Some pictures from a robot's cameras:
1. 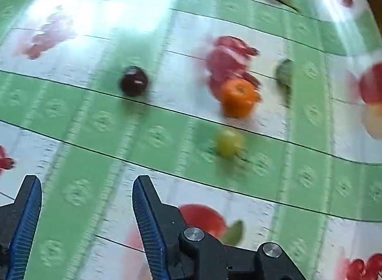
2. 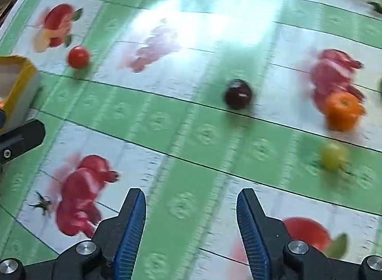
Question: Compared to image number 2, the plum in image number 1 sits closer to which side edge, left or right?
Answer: left

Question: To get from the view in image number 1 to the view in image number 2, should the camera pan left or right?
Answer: left

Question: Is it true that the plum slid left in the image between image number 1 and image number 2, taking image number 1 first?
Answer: no

